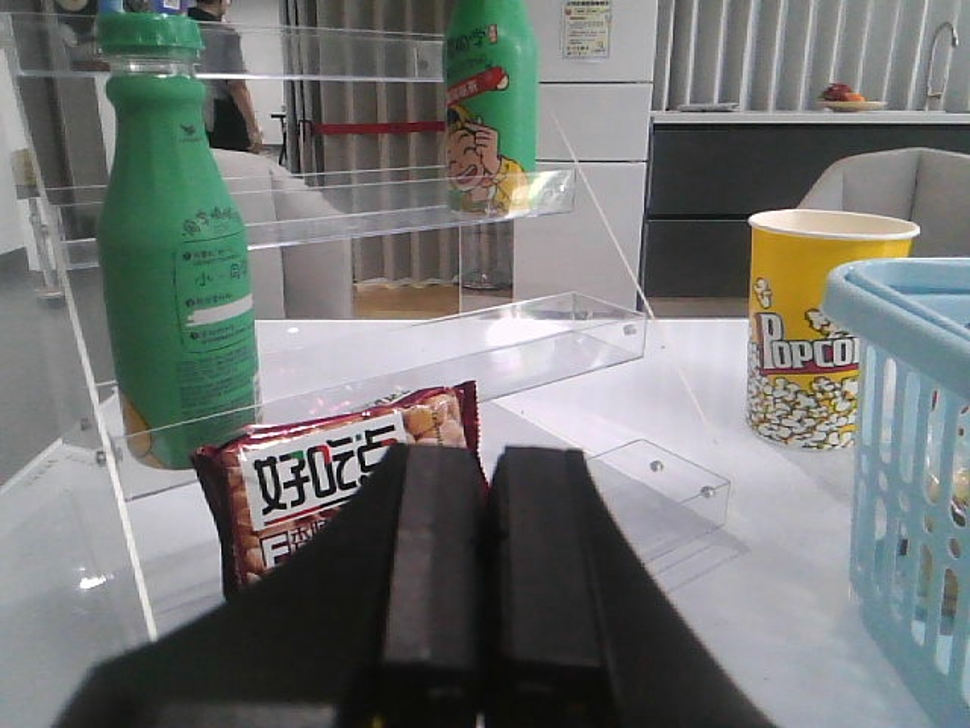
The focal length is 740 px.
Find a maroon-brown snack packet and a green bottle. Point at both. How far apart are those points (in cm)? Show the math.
Maroon-brown snack packet: pixel (278, 481), depth ≈ 32.9 cm
Green bottle: pixel (173, 257), depth ≈ 32.8 cm
Difference across the image ≈ 10.9 cm
Depth difference = 32.9 - 32.8 = 0.1 cm
Distance = sqrt(difference across the image^2 + depth difference^2) = sqrt(10.9^2 + 0.1^2) = 10.9 cm
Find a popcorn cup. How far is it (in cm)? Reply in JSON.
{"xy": [804, 360], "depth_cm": 57.8}
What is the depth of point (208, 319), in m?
0.342
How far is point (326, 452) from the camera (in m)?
0.342
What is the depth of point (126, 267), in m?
0.330
